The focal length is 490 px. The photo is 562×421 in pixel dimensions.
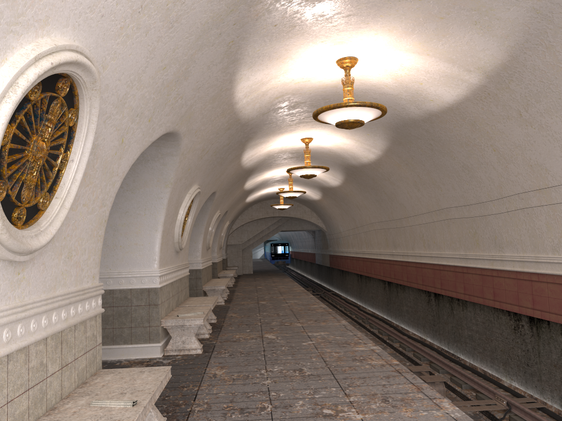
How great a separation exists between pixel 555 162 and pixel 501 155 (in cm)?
107

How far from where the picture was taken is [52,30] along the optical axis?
242 cm

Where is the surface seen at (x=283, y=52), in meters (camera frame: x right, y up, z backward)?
(0.03, 1.90, -5.85)

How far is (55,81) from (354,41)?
160 inches

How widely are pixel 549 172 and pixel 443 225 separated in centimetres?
411

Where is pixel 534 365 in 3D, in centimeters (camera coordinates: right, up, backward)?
(396, -243, -761)

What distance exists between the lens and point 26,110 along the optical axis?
8.00 ft

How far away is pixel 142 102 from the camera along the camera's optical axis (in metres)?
4.09

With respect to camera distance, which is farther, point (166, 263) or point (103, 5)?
point (166, 263)

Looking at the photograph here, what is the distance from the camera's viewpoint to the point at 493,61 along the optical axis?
5.76m

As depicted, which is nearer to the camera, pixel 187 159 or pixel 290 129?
pixel 187 159

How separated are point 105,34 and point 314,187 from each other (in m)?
16.5

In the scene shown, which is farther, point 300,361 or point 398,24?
point 300,361

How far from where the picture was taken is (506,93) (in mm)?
6161

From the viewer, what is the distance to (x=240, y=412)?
4.43 meters

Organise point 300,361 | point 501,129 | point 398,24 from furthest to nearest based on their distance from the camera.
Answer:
point 501,129 > point 300,361 > point 398,24

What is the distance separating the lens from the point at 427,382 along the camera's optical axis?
26.8 feet

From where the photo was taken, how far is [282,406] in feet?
15.0

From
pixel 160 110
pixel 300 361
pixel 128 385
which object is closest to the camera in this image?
pixel 128 385

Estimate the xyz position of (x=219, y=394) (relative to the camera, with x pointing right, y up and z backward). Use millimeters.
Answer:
(-629, -1893, -5004)

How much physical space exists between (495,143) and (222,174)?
566 cm

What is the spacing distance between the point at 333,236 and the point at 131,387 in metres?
21.1

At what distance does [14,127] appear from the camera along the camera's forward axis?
7.84 ft
